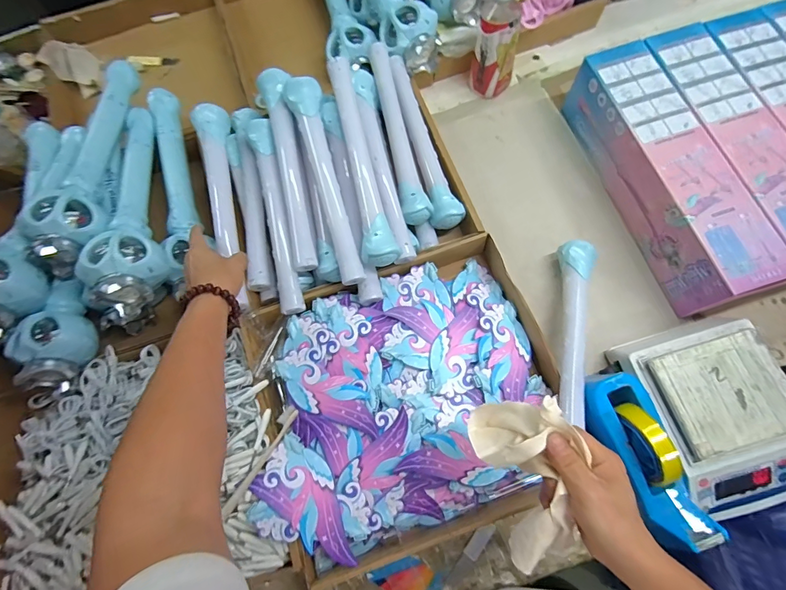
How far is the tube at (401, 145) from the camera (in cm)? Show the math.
Edge pixels: (371, 46), (422, 224)
Actual size ≈ 29.6 cm
Apparent size = √((422 − 371)² + (224 − 46)²) = 185 px
Focal length ≈ 390 px
Depth = focal length × actual size / apparent size = 390 × 29.6 / 185 = 62.4 cm
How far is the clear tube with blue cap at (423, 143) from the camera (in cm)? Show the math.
Edge pixels: (401, 57), (446, 230)
Actual size ≈ 28.8 cm
Apparent size = √((446 − 401)² + (230 − 57)²) = 179 px
Depth = focal length × actual size / apparent size = 390 × 28.8 / 179 = 62.7 cm
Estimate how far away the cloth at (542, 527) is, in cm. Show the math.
Edge pixels: (475, 408), (532, 573)
Actual size ≈ 16.8 cm
Apparent size = √((532 − 475)² + (573 − 408)²) = 175 px
Depth = focal length × actual size / apparent size = 390 × 16.8 / 175 = 37.4 cm
